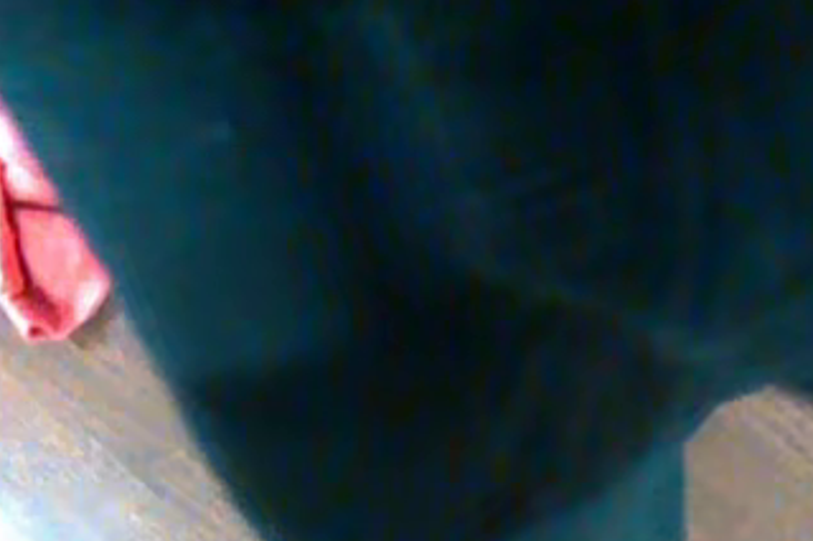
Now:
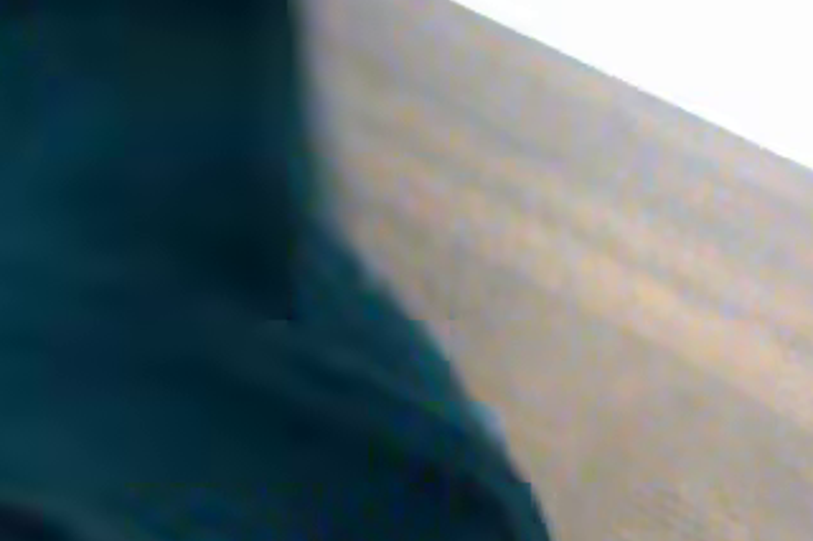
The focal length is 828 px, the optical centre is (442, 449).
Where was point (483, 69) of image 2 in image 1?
out of view
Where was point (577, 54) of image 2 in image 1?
out of view
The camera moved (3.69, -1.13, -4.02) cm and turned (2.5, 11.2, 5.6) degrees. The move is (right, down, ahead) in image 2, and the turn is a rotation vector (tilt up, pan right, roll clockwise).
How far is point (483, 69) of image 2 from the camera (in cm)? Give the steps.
In image 1: out of view, so can't triangulate
Depth ≈ 46.9 cm
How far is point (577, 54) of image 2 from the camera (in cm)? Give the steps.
In image 1: out of view, so can't triangulate
Depth ≈ 47.3 cm
